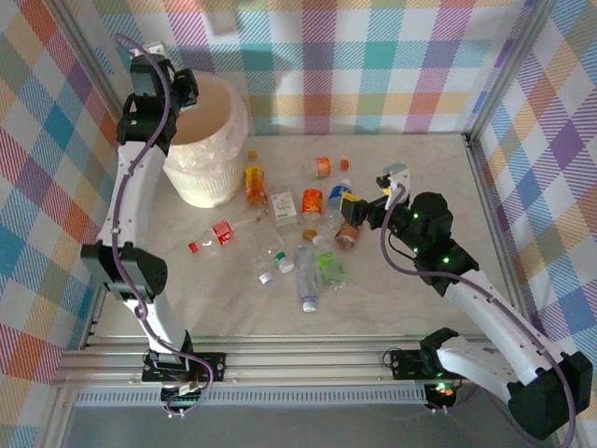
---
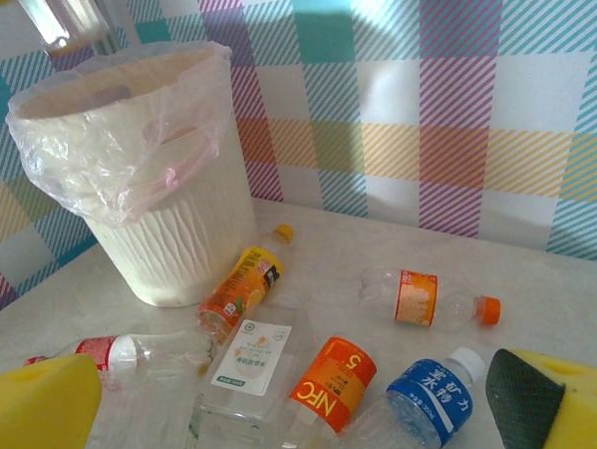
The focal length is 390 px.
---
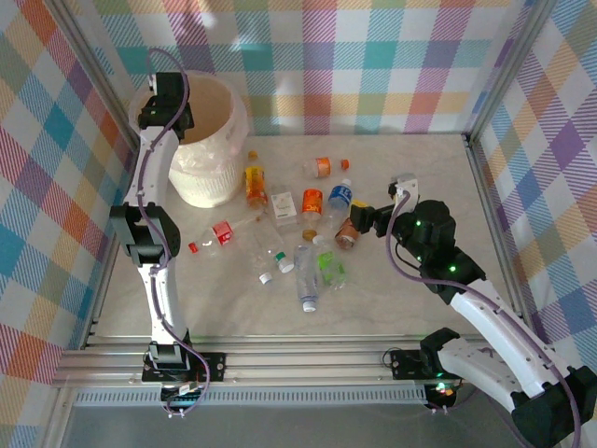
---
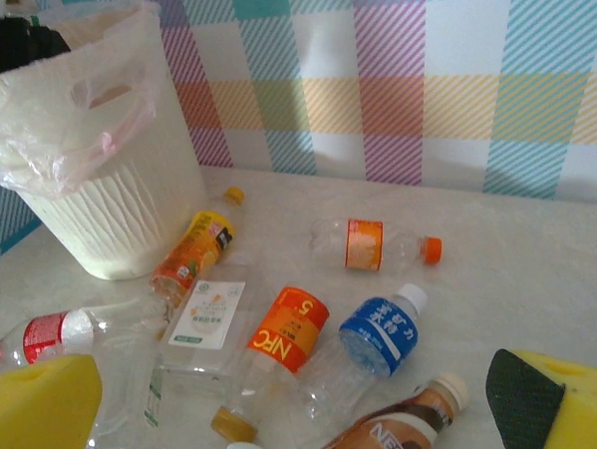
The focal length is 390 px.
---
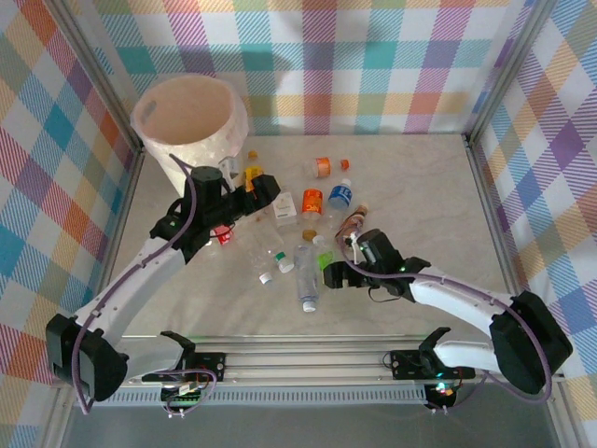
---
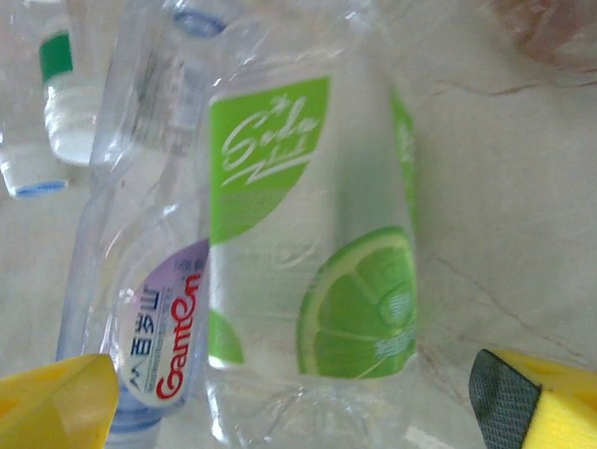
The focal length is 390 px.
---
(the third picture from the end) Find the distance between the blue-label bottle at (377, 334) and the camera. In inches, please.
13.8

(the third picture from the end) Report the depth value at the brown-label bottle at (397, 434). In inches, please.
11.4

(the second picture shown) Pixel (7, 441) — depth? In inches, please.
2.5

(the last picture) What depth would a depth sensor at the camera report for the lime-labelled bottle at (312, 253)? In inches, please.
3.7

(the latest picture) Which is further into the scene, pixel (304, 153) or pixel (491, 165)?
pixel (491, 165)

